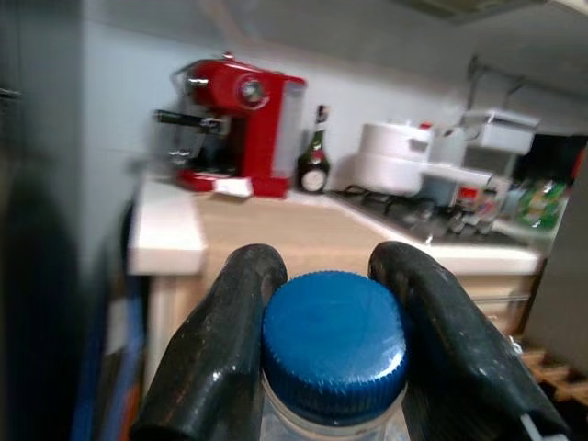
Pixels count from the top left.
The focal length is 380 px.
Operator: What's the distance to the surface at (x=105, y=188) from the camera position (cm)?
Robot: Estimated at 89.6 centimetres.
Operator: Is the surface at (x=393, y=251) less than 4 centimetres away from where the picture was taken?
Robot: no
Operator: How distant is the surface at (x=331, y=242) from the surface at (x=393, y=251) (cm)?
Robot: About 51.5 centimetres apart.
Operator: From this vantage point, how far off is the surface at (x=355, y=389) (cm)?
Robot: The camera is 6.1 centimetres from the surface at (x=355, y=389).
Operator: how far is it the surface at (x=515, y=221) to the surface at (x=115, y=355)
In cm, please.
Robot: Approximately 103.3 centimetres.
